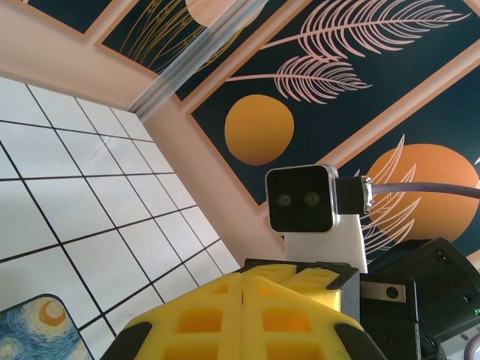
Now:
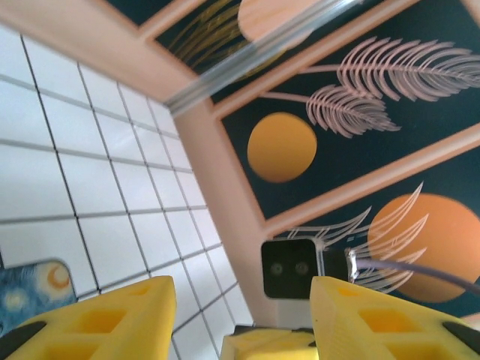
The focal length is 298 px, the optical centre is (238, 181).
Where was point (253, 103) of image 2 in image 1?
[221, 89]
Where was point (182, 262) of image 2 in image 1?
[184, 265]
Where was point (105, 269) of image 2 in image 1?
[105, 291]
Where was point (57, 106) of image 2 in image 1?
[14, 132]
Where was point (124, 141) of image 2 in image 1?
[96, 156]
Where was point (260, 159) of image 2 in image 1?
[240, 145]
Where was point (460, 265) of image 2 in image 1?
[455, 205]
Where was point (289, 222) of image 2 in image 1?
hidden
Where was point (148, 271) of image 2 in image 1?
[151, 282]
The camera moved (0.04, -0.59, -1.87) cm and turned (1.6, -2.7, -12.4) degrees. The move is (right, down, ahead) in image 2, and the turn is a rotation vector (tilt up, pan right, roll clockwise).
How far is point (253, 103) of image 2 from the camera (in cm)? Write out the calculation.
In image 1: (221, 89)
Lens distortion: small
Corrected for the turn = (221, 89) rotated by (-1.6, 2.7, 12.4) degrees = (254, 98)
Shift in y = 98 - 103 = -5 px, too small to triangulate
Estimated depth ≈ 79.6 cm
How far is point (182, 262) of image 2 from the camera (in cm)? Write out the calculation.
In image 1: (184, 265)
Lens distortion: small
Corrected for the turn = (184, 265) rotated by (-1.6, 2.7, 12.4) degrees = (180, 261)
Shift in x = 180 - 182 = -2 px, too small to triangulate
Estimated depth ≈ 55.8 cm
